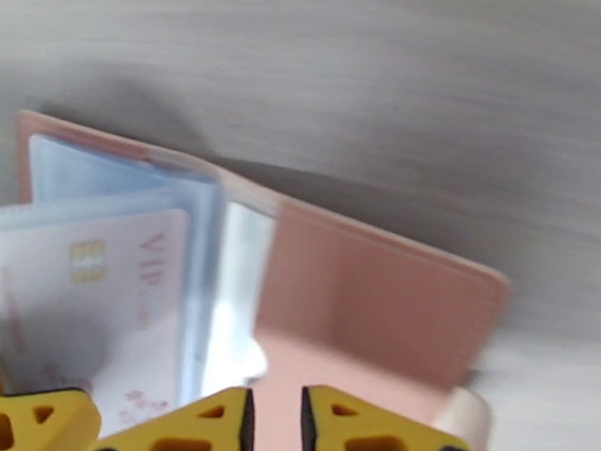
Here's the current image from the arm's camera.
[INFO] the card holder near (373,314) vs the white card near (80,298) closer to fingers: the card holder
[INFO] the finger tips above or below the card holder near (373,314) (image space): below
